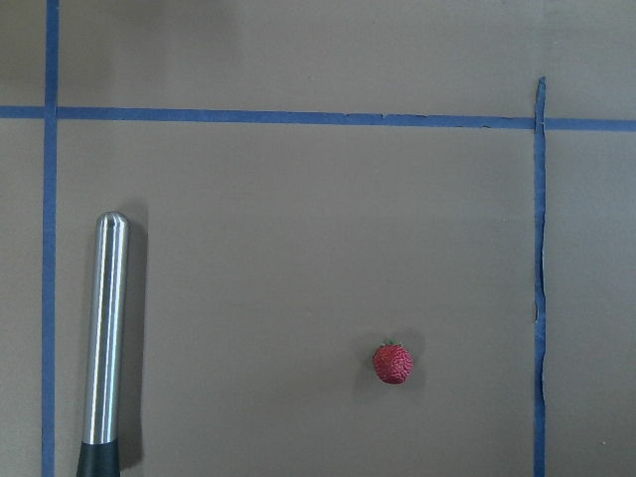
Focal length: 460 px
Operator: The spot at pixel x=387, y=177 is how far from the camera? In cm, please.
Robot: Roughly 38.1 cm.
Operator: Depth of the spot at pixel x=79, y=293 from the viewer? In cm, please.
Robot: Roughly 36.3 cm.
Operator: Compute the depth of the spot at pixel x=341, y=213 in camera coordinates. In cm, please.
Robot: Roughly 37.8 cm.
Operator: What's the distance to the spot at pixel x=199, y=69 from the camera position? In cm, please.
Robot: Roughly 37.1 cm.
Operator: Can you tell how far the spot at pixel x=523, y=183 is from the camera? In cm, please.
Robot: Roughly 38.9 cm.
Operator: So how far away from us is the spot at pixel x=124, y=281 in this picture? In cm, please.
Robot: Roughly 35.3 cm.
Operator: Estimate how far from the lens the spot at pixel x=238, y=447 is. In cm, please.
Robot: Roughly 37.1 cm.
